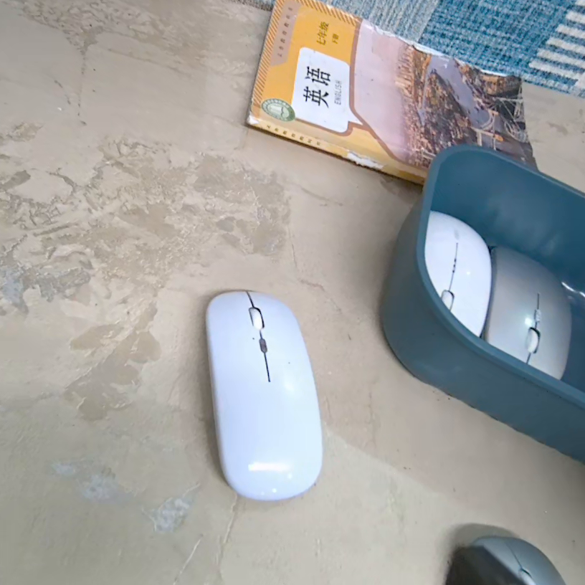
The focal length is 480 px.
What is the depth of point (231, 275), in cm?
30.6
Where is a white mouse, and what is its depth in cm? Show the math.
Position in the image: (269, 434)
Endpoints: (254, 291), (276, 500)
Apparent size = sqrt((276 - 254)^2 + (500 - 291)^2) = 210 px
True size ≈ 10.7 cm
Depth = focal length * true size / apparent size = 480 * 10.7 / 210 = 24.5 cm
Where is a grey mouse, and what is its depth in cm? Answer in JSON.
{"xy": [528, 330], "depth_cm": 30.9}
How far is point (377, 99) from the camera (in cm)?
42.3
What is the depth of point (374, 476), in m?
0.26
